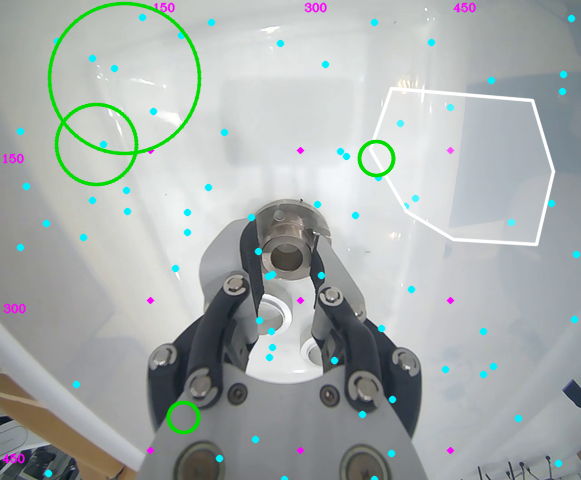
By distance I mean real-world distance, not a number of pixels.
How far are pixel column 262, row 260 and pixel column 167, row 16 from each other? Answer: approx. 134mm
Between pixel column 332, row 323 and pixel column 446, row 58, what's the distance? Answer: approx. 135mm
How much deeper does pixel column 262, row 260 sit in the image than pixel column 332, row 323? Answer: approx. 51mm
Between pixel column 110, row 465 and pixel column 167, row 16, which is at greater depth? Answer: pixel column 110, row 465
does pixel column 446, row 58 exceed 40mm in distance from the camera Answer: yes
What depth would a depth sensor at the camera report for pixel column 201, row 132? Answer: approx. 122mm
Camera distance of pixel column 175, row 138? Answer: approx. 124mm
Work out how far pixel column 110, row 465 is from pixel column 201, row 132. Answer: approx. 566mm
